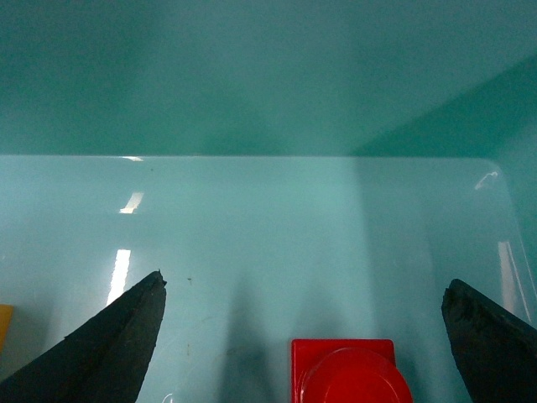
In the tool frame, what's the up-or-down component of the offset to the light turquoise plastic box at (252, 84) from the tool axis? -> Up by 4.9 cm.
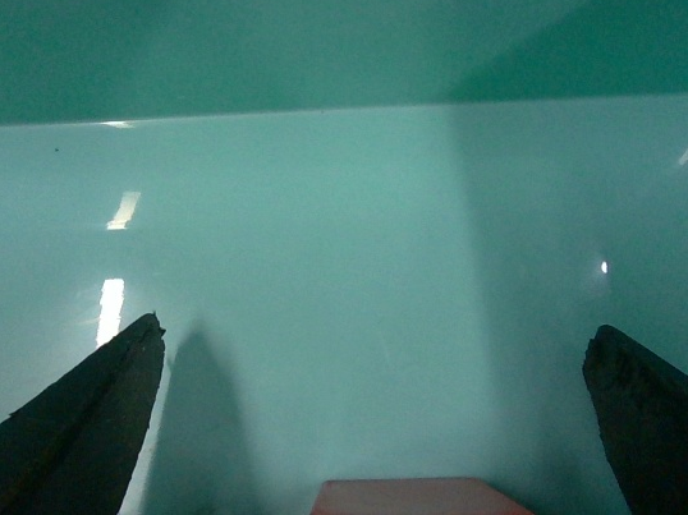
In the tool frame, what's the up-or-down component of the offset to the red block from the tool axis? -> Down by 1.8 cm.
